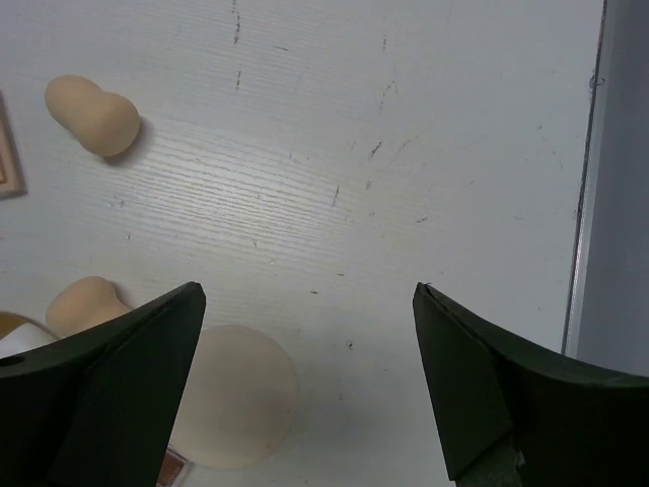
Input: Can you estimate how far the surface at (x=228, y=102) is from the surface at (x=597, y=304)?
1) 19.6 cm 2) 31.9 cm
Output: 2) 31.9 cm
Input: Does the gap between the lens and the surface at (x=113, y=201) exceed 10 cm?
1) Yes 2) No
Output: 1) Yes
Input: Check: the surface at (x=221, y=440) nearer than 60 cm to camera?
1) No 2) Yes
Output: 2) Yes
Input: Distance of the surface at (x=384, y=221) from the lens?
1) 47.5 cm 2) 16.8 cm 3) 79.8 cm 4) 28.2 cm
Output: 4) 28.2 cm
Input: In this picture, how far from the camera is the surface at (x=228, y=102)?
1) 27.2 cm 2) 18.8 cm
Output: 1) 27.2 cm
